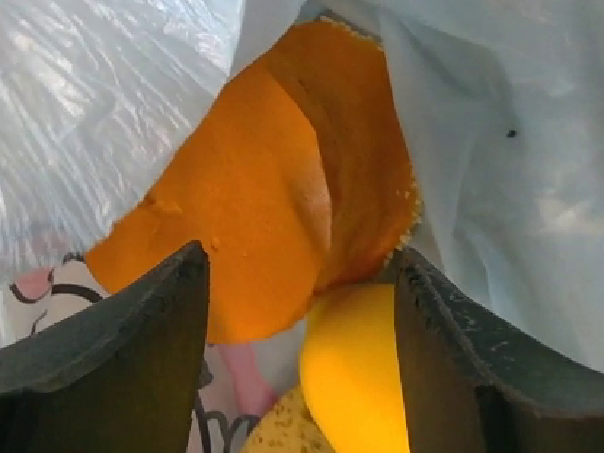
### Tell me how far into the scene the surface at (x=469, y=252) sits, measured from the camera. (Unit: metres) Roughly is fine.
around 0.24 m

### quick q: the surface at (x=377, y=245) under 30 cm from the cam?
yep

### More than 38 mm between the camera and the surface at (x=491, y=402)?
yep

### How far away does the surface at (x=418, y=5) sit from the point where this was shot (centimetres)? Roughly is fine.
around 23 cm

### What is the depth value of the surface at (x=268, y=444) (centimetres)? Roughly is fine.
around 29 cm

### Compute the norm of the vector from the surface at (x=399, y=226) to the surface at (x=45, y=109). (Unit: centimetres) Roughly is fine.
around 14 cm

